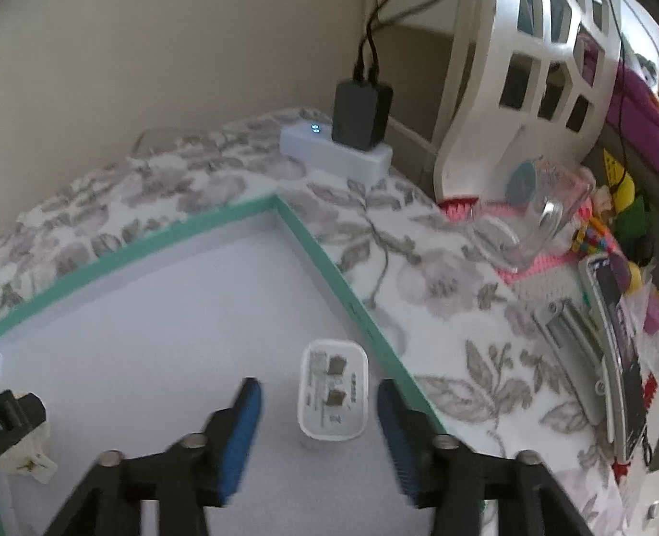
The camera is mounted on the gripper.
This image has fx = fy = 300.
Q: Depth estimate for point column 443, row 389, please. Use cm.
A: It's roughly 15.4cm from the lens.
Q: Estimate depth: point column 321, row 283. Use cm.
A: Point column 321, row 283 sits about 18.6cm away.
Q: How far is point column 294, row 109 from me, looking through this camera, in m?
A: 0.413m, roughly.
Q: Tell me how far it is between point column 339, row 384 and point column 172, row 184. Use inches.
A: Estimated: 10.6in.
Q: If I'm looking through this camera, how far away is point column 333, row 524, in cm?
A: Approximately 10.2cm.
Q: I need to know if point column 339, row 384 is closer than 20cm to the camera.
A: yes
